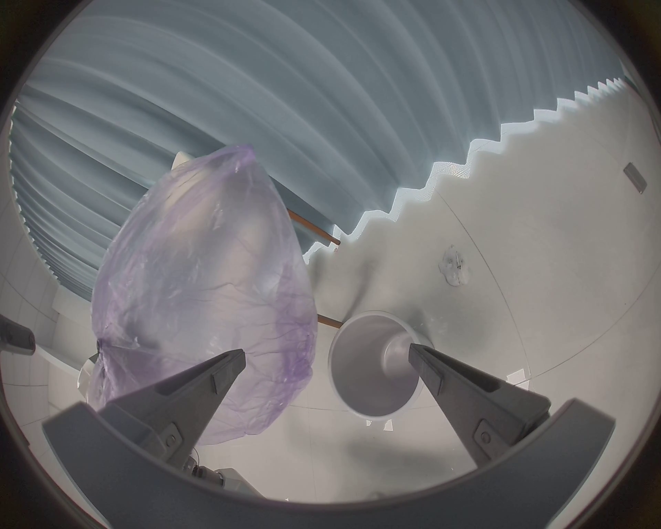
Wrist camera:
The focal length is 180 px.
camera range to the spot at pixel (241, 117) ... 0.435 meters
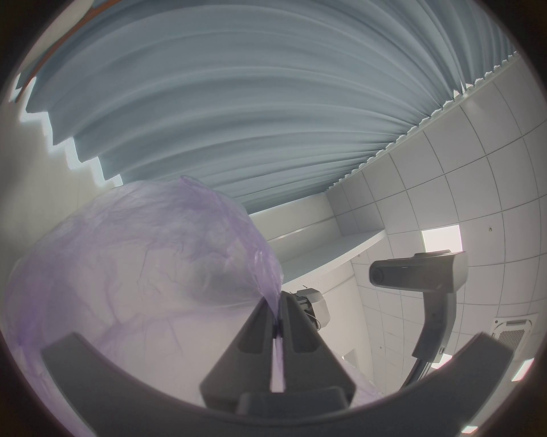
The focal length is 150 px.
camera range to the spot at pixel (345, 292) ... 2.647 meters
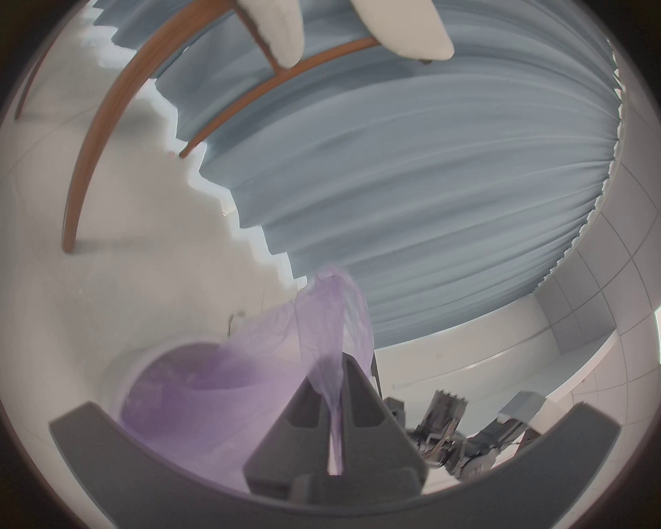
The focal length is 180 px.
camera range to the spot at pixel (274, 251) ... 0.747 meters
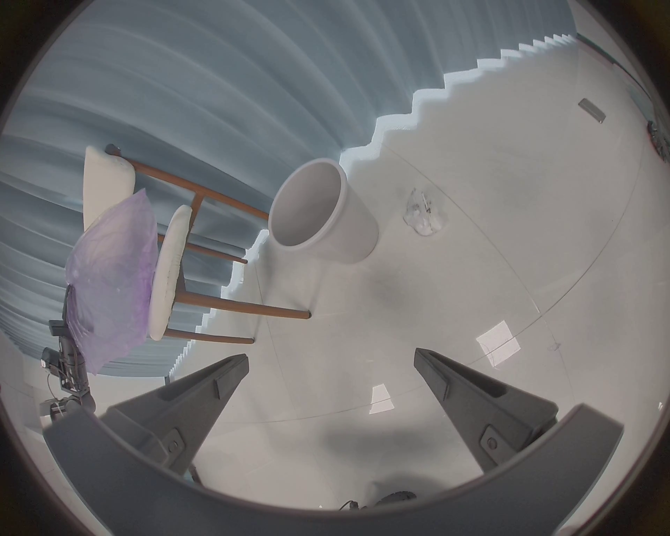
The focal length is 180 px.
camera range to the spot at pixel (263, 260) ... 0.846 meters
